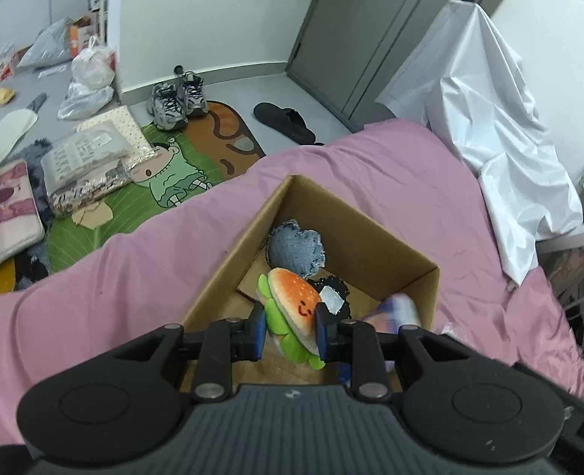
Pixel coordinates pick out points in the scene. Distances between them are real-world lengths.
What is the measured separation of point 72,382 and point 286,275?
0.120 meters

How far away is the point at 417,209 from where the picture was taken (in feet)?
1.312

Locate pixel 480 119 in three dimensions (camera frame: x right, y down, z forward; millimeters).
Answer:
(472, -298, 541)

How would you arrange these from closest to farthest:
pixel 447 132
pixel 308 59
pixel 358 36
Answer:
pixel 447 132 → pixel 358 36 → pixel 308 59

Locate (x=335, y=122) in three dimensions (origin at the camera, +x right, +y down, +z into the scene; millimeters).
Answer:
(217, -578, 1313)

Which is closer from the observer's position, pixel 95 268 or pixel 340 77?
pixel 95 268

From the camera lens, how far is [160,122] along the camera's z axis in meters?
0.910

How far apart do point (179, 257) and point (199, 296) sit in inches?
4.38

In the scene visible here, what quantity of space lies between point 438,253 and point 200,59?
1.243 metres

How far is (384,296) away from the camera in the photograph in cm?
28.4

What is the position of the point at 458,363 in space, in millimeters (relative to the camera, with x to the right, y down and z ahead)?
(47, 35, 63)

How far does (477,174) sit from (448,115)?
14.9 cm

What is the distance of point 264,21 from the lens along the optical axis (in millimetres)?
1052

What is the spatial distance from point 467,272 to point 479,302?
0.169 feet

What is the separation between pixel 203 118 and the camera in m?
1.036

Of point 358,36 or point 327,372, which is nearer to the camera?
point 327,372

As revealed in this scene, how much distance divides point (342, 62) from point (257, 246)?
1291 millimetres

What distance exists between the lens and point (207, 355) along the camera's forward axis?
2.96 inches

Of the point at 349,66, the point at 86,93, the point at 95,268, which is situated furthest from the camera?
the point at 349,66

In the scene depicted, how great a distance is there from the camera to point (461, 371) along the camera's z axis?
0.195 ft

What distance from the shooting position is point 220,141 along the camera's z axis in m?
0.997

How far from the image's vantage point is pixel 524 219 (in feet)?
1.757
